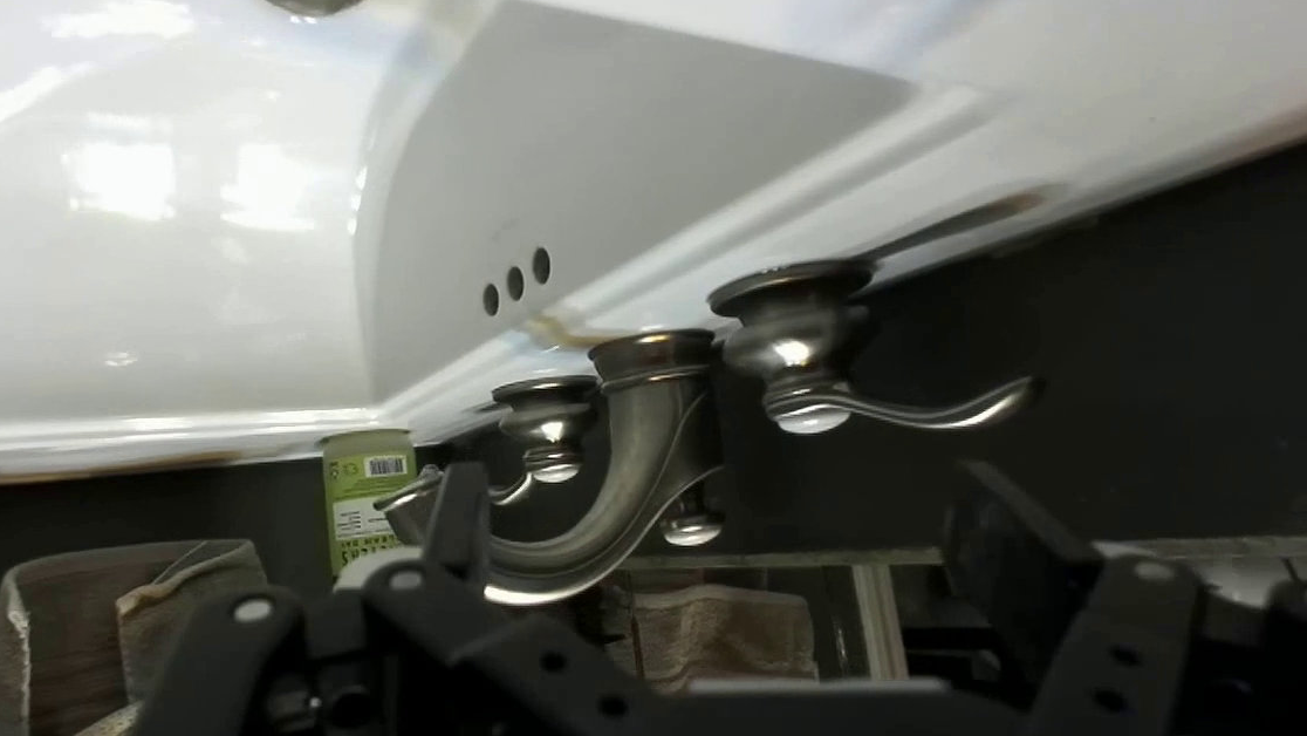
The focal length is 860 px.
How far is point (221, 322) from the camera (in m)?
0.503
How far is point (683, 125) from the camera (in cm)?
27.6
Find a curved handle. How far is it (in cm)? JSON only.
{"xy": [809, 413], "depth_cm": 32.4}
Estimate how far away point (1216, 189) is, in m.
0.264
